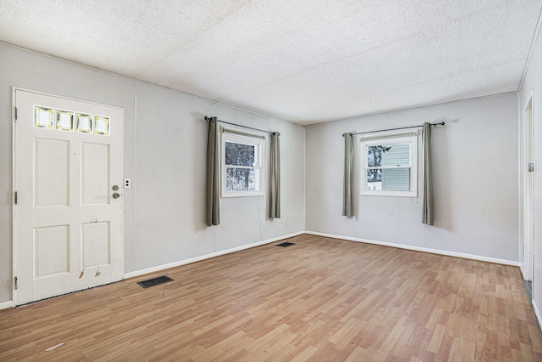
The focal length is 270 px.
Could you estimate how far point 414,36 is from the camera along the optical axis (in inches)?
101

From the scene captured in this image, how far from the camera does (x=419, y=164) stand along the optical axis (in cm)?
492

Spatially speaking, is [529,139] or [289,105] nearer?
[529,139]

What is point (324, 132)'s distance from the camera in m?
6.21

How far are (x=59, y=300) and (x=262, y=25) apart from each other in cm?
341

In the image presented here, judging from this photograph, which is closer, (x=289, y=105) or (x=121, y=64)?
(x=121, y=64)

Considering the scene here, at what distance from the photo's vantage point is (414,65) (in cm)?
319

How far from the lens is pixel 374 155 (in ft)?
18.2

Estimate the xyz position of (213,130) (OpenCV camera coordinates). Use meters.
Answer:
(-0.91, -0.80, 4.37)

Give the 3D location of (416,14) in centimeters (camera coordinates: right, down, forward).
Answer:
(119, -136, 223)

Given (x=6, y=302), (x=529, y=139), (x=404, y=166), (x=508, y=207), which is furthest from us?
(x=404, y=166)

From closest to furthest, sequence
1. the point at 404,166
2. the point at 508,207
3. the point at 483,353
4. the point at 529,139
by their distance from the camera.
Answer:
the point at 483,353
the point at 529,139
the point at 508,207
the point at 404,166

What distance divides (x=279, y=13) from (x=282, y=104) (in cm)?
258

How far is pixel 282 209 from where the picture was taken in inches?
235

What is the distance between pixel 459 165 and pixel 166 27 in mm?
4670

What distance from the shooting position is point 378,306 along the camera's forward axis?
9.07 ft

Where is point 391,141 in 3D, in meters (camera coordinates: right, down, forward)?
(2.31, -0.76, 5.26)

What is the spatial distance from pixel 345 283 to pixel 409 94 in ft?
9.87

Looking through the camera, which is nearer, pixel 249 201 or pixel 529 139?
pixel 529 139

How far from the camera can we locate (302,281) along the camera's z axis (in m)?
3.44

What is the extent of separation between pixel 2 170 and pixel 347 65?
3762mm

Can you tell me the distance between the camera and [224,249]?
186 inches

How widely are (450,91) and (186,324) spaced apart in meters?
4.60
